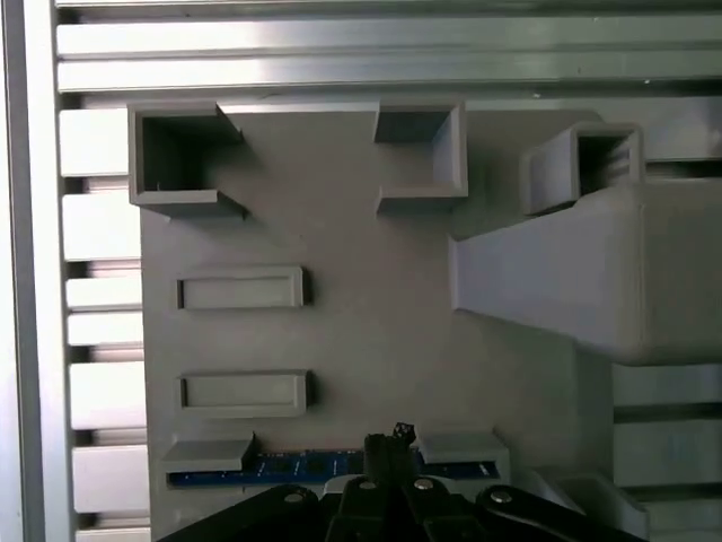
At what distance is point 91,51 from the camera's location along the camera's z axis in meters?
0.208

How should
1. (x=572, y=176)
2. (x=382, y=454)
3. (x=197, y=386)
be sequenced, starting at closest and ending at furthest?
(x=382, y=454)
(x=572, y=176)
(x=197, y=386)

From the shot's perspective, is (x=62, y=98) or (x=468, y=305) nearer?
(x=468, y=305)

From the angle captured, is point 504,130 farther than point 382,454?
Yes

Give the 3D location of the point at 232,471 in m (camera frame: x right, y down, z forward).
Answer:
(-0.052, 0.080, 0.183)

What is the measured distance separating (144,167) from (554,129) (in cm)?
17.7

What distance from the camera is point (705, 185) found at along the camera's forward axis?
0.224 feet

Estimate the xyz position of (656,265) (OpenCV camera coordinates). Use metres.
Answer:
(0.045, -0.002, 0.067)

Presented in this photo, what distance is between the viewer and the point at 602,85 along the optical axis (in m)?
0.214

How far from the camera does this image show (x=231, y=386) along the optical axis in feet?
0.638

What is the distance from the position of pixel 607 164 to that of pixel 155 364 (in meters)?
0.214

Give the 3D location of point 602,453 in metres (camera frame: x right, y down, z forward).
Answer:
(0.115, 0.083, 0.208)

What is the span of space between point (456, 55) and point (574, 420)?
0.181m

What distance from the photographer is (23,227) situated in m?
0.207

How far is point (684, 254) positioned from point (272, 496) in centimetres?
9.9

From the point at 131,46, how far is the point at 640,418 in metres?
0.304

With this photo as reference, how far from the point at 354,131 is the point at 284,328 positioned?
94mm

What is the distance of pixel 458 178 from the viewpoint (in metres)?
0.166

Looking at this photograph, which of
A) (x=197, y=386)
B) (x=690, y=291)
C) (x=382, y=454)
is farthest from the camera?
(x=197, y=386)

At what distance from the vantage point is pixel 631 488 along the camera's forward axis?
0.218 m

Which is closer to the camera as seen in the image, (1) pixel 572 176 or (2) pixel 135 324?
(1) pixel 572 176

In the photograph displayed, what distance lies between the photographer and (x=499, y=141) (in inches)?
8.07

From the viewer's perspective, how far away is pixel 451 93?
212mm
